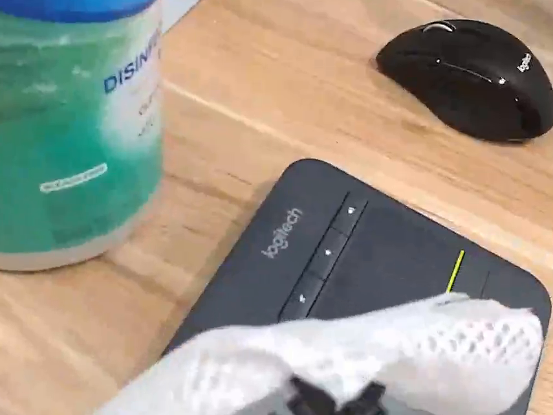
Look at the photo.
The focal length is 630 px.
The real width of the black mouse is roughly 6 centimeters.
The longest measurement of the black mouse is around 9 centimeters.
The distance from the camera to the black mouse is 33 centimeters.
